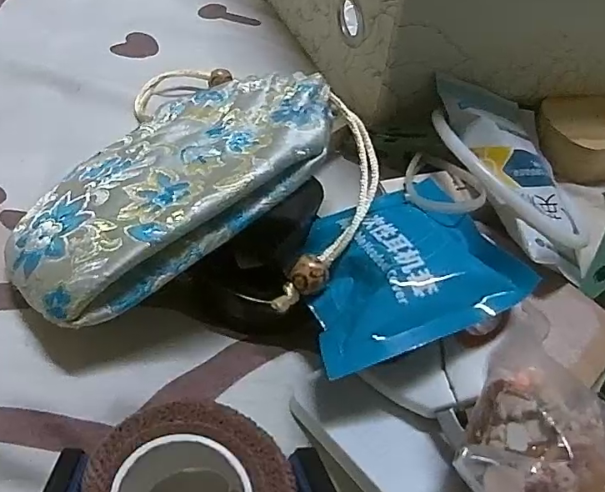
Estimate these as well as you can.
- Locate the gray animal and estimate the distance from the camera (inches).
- Not visible.
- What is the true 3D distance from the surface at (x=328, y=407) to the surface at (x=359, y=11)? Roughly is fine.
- 6 inches.
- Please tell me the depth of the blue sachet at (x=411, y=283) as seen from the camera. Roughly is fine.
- 5 inches.
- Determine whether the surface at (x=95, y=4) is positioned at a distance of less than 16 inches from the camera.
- Yes.
